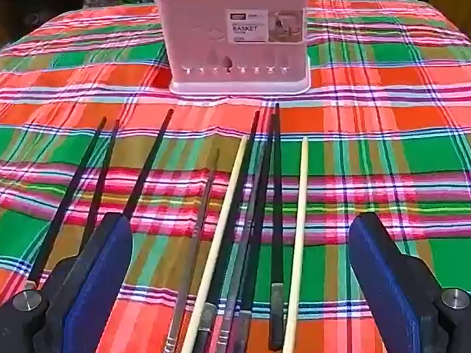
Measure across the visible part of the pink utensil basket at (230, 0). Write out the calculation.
True size ≈ 13.7 cm
Edge pixels: (160, 19), (304, 17)
Size in the image = √((304 − 160)² + (19 − 17)²) = 144 px
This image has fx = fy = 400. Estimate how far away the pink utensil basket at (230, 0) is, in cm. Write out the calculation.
Depth = focal length × true size / size in the image = 400 × 13.7 / 144 = 38.1 cm
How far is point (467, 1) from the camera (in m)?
1.488
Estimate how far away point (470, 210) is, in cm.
23.6
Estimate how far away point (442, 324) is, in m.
0.067
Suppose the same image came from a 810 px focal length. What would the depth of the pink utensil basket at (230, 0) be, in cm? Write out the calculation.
Depth = focal length × true size / size in the image = 810 × 13.7 / 144 = 77.1 cm
